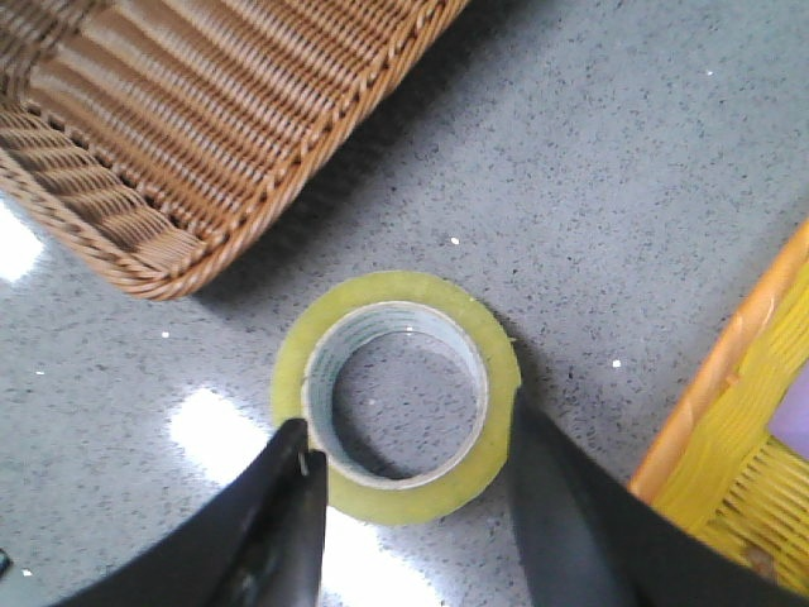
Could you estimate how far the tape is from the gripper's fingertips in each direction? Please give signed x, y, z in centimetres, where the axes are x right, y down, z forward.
(-1.6, -2.4, 16.8)

